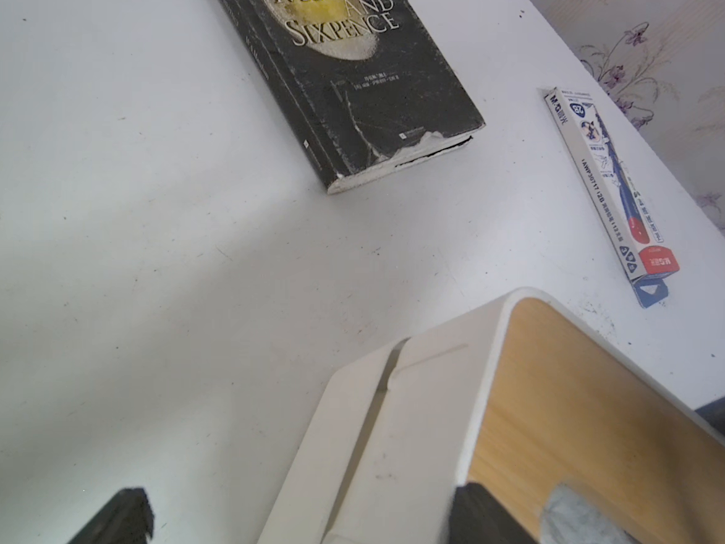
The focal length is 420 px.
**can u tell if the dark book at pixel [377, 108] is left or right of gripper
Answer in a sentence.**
Horizontally, the dark book is offset from the gripper to the right.

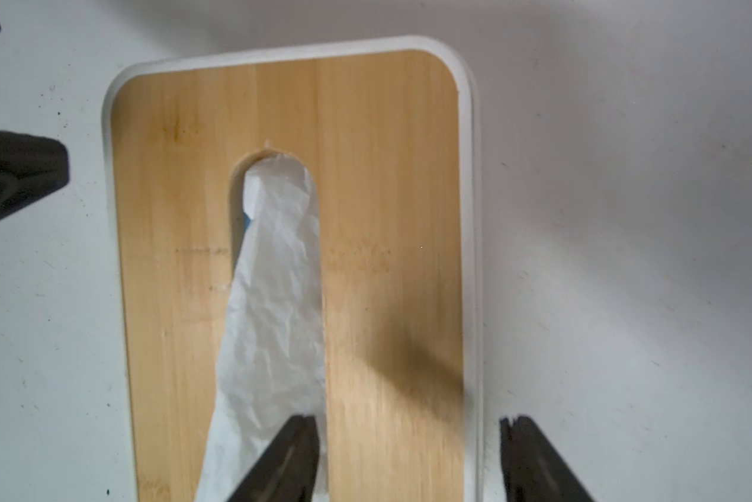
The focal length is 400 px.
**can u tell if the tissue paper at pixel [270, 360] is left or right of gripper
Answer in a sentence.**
Horizontally, the tissue paper is offset from the gripper to the left.

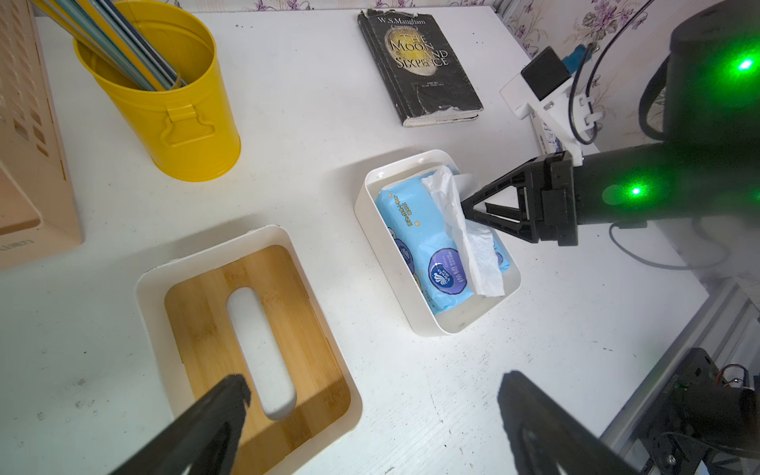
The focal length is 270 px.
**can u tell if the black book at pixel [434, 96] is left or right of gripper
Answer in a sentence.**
Horizontally, the black book is offset from the gripper to the right.

